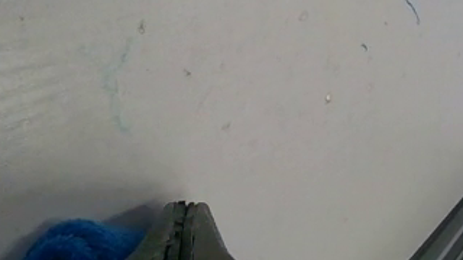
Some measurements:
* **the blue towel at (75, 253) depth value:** 4 in
